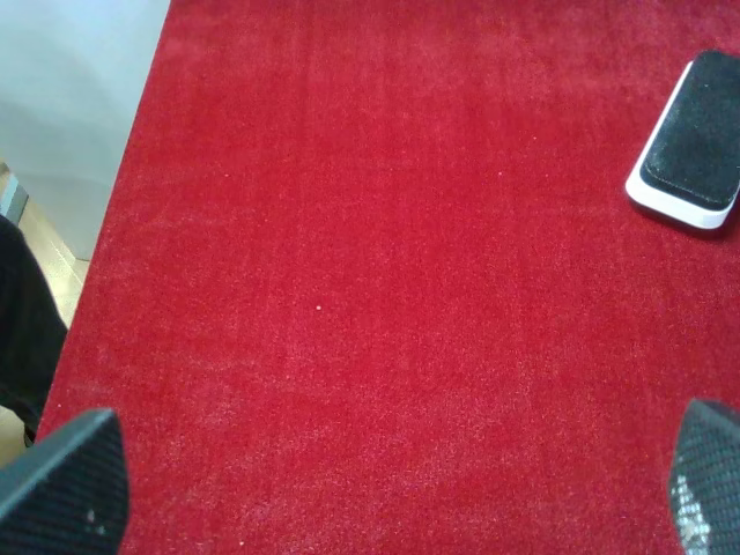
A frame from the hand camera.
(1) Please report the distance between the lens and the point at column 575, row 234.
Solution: 41.0 cm, roughly.
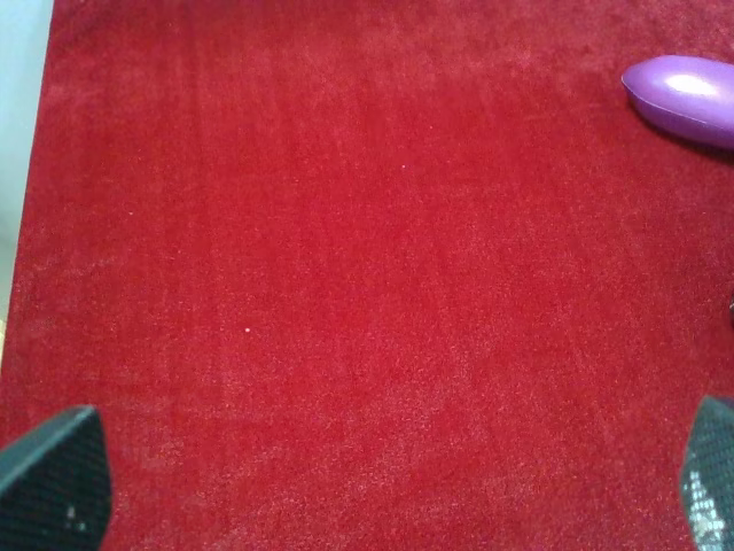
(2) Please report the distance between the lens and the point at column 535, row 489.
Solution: 32.2 cm, roughly.
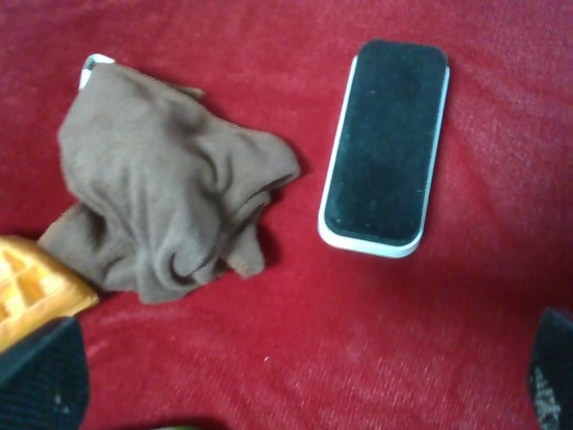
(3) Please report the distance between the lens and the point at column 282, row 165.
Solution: 31.5 cm, roughly.
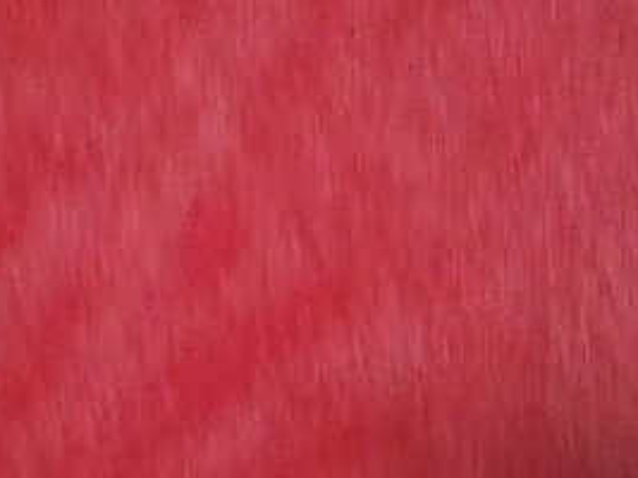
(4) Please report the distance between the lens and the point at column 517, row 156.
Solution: 29.9 cm, roughly.
